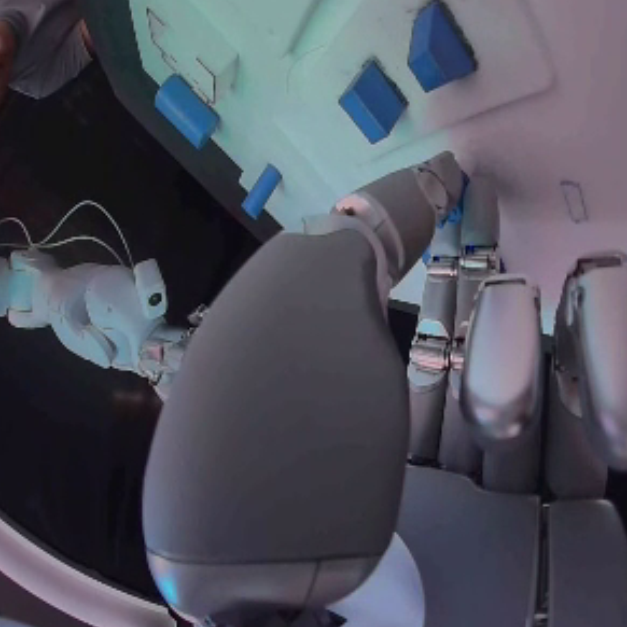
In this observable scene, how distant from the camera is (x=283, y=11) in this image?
104 mm

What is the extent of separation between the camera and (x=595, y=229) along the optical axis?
0.271 ft

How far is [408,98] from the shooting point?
100 millimetres

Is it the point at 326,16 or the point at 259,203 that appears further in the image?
the point at 259,203

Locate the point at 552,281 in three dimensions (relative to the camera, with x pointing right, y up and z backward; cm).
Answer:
(13.0, 1.3, -12.5)

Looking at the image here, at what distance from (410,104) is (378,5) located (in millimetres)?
36

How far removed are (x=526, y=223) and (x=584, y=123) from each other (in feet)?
0.183

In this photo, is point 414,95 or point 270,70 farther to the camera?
point 270,70

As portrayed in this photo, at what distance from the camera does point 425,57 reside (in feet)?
0.213

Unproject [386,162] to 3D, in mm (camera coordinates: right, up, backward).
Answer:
(39, 68, -153)

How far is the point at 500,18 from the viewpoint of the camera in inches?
2.14

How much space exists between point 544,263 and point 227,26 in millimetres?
217

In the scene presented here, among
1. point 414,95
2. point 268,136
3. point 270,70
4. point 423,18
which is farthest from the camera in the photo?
point 268,136

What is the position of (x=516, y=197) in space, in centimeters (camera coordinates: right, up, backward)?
(9.0, 4.3, -10.6)

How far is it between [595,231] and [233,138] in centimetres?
30.7

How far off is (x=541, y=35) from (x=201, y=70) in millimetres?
192

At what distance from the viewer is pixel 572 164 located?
0.243ft

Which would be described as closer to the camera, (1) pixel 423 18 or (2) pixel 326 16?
(1) pixel 423 18

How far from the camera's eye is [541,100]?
6.6cm

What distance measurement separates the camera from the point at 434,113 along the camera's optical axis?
0.098 meters

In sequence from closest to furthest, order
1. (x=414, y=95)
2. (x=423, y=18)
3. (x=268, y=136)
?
(x=423, y=18), (x=414, y=95), (x=268, y=136)

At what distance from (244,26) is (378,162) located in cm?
10.4

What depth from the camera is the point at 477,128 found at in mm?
95
